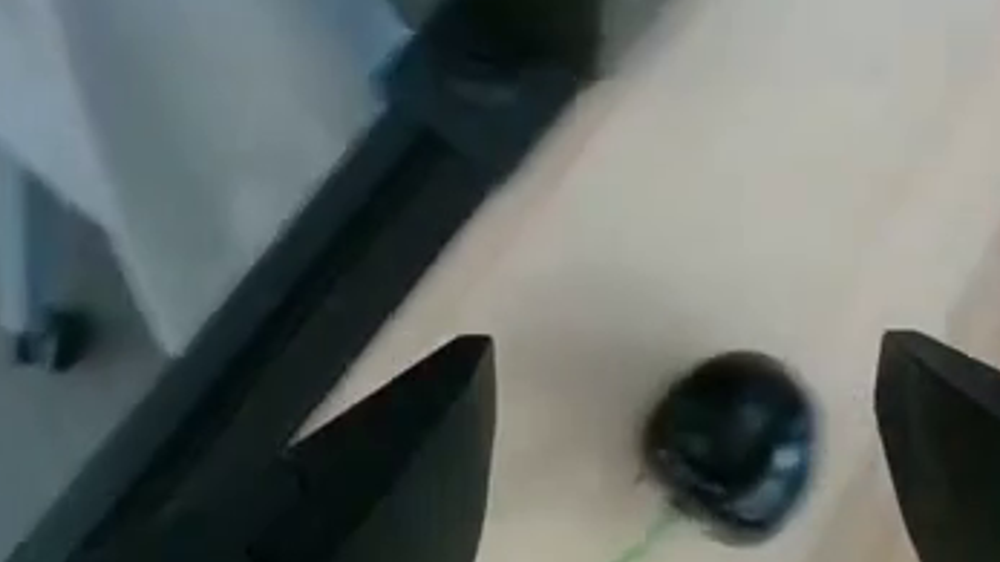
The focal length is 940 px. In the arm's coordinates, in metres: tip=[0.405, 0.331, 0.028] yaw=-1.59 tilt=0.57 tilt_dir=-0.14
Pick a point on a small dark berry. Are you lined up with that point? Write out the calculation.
Small dark berry: at (736, 445)
Spot straight below the gripper: (671, 393)
Gap right in the image ≈ 0.008 m
Gap up in the image ≈ -0.008 m
Image right, in the arm's axes = (cos(yaw), sin(yaw)) = (cos(-1.59), sin(-1.59)) = (-0.019, -1.000)
Image up, in the arm's axes = (-sin(yaw), cos(yaw)) = (1.000, -0.019)
Move = gap right × image right + gap up × image up = 0.008 × (-0.019, -1.000) + (-0.008) × (1.000, -0.019) = (-0.008, -0.008) m
Goal = tip + move = (0.405, 0.331) + (-0.008, -0.008) = (0.397, 0.323) m
Distance to move = √((-0.008)² + (-0.008)²) = 0.011 m
Lined up (within 0.02 m)? 0.011 < 0.02, so yes
